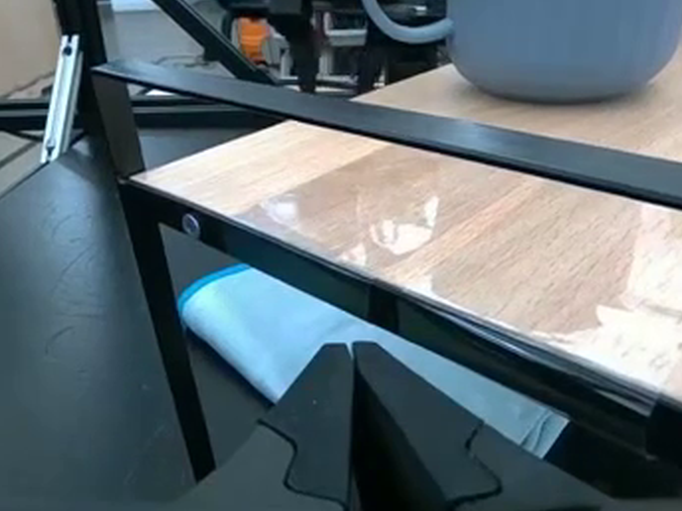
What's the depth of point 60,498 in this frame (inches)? 10 inches
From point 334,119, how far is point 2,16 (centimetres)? 389 centimetres
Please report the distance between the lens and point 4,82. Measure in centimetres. 338 centimetres
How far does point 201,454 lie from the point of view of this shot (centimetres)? 26 centimetres
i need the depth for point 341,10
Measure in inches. 19 inches
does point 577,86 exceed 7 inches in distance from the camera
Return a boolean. True
